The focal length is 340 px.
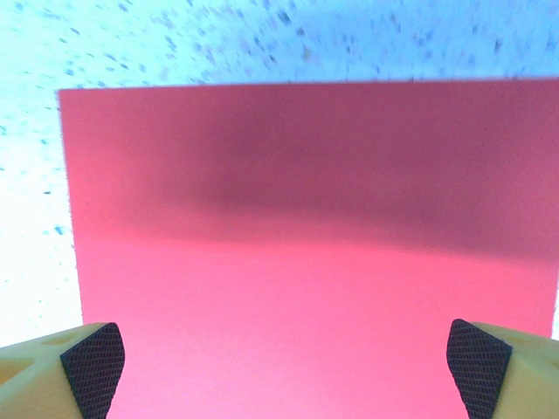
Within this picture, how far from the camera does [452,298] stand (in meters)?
0.14

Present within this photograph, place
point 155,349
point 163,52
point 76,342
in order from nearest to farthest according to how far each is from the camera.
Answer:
point 76,342
point 163,52
point 155,349

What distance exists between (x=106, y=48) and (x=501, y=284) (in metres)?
0.18

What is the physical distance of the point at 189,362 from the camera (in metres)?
0.15

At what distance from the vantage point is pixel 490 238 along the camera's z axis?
0.13 metres

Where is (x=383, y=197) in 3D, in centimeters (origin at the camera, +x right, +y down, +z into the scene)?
(4.0, -0.6, 13.2)

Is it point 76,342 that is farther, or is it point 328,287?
point 328,287

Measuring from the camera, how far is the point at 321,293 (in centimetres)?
13.9

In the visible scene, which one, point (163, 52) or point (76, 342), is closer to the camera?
point (76, 342)

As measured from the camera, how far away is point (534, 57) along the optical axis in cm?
12.0

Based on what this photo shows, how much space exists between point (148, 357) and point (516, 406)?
136 millimetres

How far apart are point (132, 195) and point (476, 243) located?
5.42 inches

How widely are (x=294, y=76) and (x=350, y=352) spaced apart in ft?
0.37

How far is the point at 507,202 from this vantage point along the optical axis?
5.08 inches

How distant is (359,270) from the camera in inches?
5.39

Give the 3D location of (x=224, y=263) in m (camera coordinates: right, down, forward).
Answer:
(-0.023, 0.021, 0.140)

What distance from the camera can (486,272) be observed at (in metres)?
0.13

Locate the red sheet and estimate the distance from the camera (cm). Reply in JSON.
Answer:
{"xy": [306, 263], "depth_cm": 13.8}
